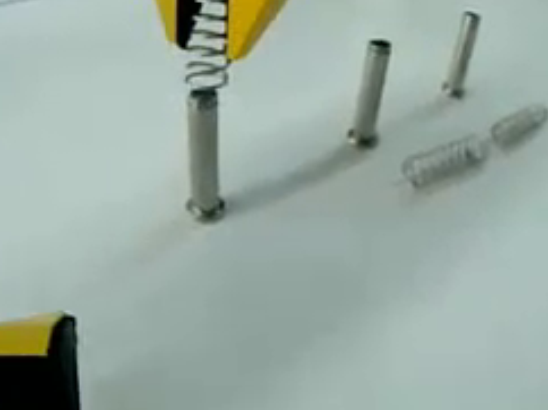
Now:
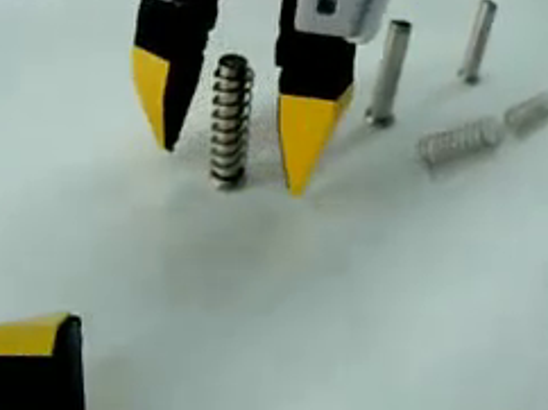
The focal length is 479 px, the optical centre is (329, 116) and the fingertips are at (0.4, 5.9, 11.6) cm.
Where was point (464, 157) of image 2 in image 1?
[450, 174]
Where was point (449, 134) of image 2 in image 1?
[434, 153]
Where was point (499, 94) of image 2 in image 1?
[485, 107]
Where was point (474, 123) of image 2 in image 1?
[459, 140]
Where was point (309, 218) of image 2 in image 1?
[297, 241]
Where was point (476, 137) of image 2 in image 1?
[462, 153]
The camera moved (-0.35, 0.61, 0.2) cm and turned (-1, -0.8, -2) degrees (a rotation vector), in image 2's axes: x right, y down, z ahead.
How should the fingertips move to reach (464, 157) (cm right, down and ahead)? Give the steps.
Match in image 1: (450, 174)
Lens distortion: too large to triangulate
Depth ≈ 24.9 cm
Right of the camera ≈ 7.2 cm
Down from the camera ≈ 2.2 cm
Offset = (right, down, depth) - fingertips = (7.2, 2.2, 24.9) - (0.4, 5.9, 11.6) = (6.8, -3.7, 13.3) cm
Is that point where the fingertips would close? no
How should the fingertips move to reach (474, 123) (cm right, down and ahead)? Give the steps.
Match in image 1: (459, 140)
Lens distortion: too large to triangulate
Depth ≈ 25.6 cm
Right of the camera ≈ 8.0 cm
Down from the camera ≈ 0.4 cm
Offset = (right, down, depth) - fingertips = (8.0, 0.4, 25.6) - (0.4, 5.9, 11.6) = (7.6, -5.5, 14.0) cm
Is that point where the fingertips would close? no
